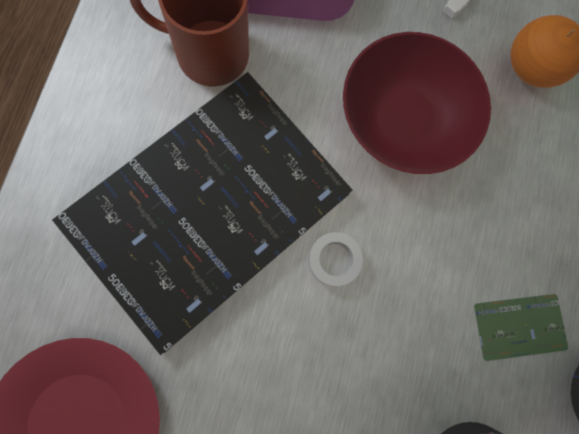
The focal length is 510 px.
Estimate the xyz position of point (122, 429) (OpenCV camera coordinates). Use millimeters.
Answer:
(-145, 185, 455)

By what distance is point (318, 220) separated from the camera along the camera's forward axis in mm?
499

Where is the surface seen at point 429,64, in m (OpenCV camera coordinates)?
(0.144, -0.156, 0.513)

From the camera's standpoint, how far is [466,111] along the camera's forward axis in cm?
50.5

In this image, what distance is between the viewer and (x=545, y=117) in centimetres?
53.4

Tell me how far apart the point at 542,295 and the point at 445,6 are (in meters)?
0.318

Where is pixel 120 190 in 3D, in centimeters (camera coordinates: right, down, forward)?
(-15.6, -2.5, 47.2)

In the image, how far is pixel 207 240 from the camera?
1.540 ft

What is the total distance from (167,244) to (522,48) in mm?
393

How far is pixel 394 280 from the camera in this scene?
495 mm

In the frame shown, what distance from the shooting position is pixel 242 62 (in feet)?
1.637

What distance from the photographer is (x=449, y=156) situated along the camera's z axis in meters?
0.492

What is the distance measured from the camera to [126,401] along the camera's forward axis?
1.497 ft

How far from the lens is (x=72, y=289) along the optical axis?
475 millimetres
